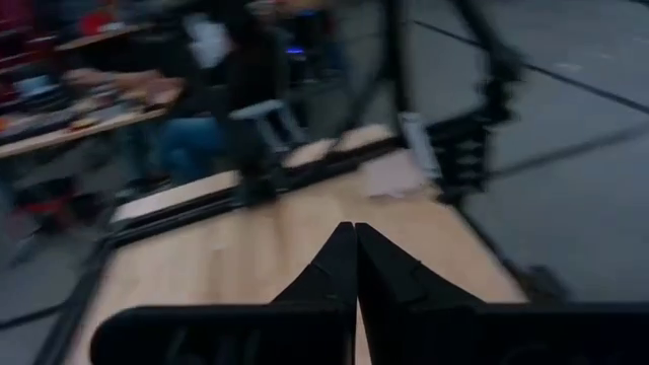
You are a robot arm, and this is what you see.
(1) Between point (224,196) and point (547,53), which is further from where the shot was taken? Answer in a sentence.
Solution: Point (547,53) is more distant.
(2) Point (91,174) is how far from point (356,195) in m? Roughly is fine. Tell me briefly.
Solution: 3.4 m or so.
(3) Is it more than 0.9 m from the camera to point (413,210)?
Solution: No.
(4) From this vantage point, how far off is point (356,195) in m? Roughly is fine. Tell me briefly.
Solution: 0.7 m from the camera.
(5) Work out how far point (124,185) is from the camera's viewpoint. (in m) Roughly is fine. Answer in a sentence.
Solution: I'd estimate 2.9 m.
